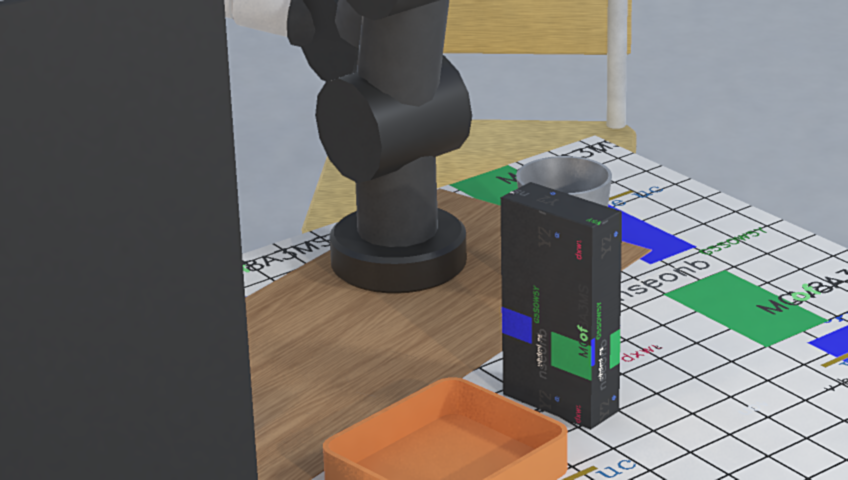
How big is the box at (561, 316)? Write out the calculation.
Actual size ~ 18.1 cm
Edges: (561, 191), (561, 417)
Size in the image = 417 - 191 = 226 px
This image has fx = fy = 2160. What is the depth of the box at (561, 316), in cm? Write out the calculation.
Distance from the camera = focal length * actual size / size in the image = 2160 * 18.1 / 226 = 173.0 cm
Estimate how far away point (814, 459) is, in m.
1.636
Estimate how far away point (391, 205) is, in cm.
188.8
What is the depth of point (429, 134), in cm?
186.1
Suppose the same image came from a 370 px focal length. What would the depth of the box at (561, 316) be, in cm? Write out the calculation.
Distance from the camera = focal length * actual size / size in the image = 370 * 18.1 / 226 = 29.6 cm
